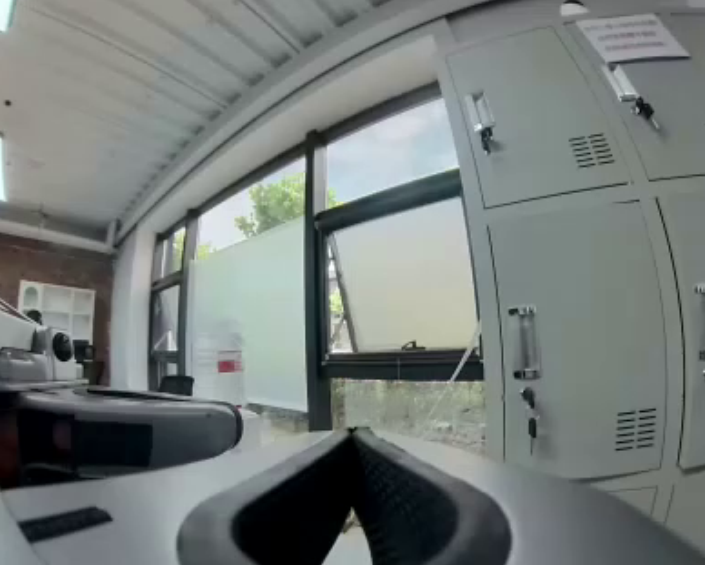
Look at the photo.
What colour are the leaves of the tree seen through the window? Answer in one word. Green
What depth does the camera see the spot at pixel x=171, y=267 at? 275.7 cm
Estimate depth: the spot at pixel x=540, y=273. 37.2 cm
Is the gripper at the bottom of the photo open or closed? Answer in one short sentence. The gripper is closed, with its fingertips touching.
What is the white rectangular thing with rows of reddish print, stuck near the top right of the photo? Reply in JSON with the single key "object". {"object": "paper sign"}
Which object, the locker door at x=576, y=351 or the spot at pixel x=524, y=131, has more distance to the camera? the spot at pixel x=524, y=131
